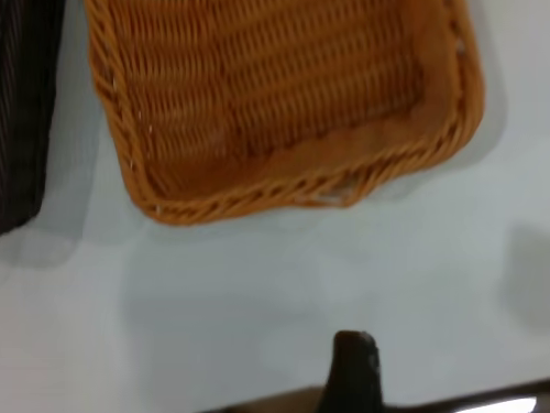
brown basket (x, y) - (270, 58)
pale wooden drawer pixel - no pale wooden drawer in view
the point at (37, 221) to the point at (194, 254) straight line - 134 millimeters
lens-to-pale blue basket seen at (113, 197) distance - no pale blue basket in view
